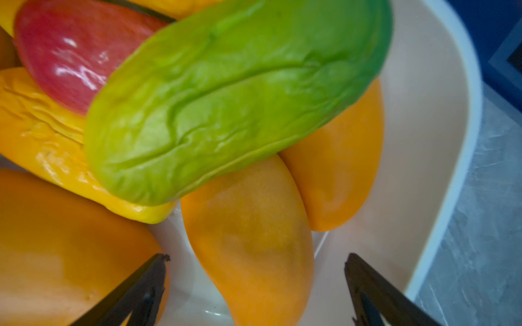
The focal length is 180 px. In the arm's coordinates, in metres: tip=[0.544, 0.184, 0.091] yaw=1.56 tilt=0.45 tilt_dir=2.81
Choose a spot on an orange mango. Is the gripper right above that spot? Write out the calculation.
Orange mango: pixel (248, 240)
Spot straight below the gripper: (255, 258)
Error right in the picture ≈ -0.004 m
Error up in the picture ≈ 0.010 m
Picture right, in the arm's axes = (cos(yaw), sin(yaw)) = (cos(1.56), sin(1.56)) = (0.011, 1.000)
Picture up, in the arm's axes = (-sin(yaw), cos(yaw)) = (-1.000, 0.011)
Move = error right × picture right + error up × picture up = -0.004 × (0.011, 1.000) + 0.010 × (-1.000, 0.011) = (-0.010, -0.004) m
Target = tip + move = (0.544, 0.184) + (-0.010, -0.004) = (0.534, 0.180) m
Length of the move = √((-0.010)² + (-0.004)²) = 0.011 m
Lined up (within 0.02 m)? 0.011 < 0.02, so yes
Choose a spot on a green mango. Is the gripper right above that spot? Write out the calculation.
Green mango: pixel (226, 98)
Spot straight below the gripper: (255, 258)
Error right in the picture ≈ -0.016 m
Error up in the picture ≈ 0.070 m
Picture right, in the arm's axes = (cos(yaw), sin(yaw)) = (cos(1.56), sin(1.56)) = (0.011, 1.000)
Picture up, in the arm's axes = (-sin(yaw), cos(yaw)) = (-1.000, 0.011)
Move = error right × picture right + error up × picture up = -0.016 × (0.011, 1.000) + 0.070 × (-1.000, 0.011) = (-0.070, -0.015) m
Target = tip + move = (0.544, 0.184) + (-0.070, -0.015) = (0.474, 0.169) m
Length of the move = √((-0.070)² + (-0.015)²) = 0.072 m
Lined up (within 0.02 m)? 0.072 ≥ 0.02, so no
